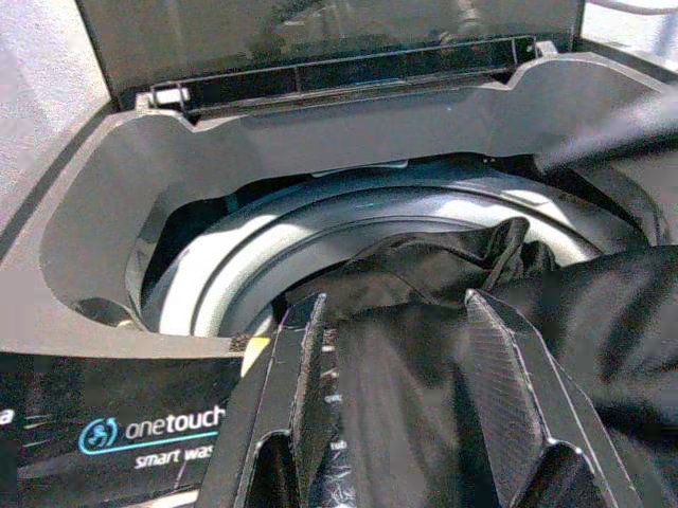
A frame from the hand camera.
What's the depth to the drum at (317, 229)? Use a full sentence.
The z-distance from the camera to the drum at (317, 229) is 0.488 metres.
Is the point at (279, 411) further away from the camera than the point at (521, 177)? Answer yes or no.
No
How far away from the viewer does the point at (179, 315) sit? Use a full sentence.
From the viewpoint of this photo, the point at (179, 315) is 0.349 metres away.
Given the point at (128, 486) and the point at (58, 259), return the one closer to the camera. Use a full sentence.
Between the point at (58, 259) and the point at (128, 486), the nearer to the camera turns out to be the point at (128, 486).
